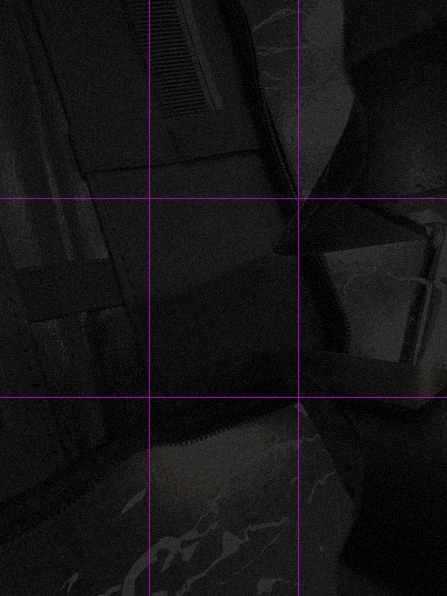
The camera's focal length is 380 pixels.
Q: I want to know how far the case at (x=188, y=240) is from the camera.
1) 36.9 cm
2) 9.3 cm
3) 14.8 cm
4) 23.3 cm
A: 3
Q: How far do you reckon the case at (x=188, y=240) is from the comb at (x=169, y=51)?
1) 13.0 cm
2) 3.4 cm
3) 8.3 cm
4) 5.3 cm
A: 3
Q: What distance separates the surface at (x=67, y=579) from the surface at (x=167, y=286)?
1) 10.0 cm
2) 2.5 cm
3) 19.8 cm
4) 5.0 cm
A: 1
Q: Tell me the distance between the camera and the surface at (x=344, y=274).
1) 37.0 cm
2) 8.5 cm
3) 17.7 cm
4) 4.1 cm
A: 3
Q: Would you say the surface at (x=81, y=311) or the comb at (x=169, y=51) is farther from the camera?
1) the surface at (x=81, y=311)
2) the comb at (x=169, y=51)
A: 2
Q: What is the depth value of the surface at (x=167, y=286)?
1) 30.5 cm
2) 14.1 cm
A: 2
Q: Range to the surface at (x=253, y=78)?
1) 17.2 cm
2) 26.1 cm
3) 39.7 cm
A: 1
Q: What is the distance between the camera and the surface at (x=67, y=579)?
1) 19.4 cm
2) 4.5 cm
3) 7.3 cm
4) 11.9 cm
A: 4
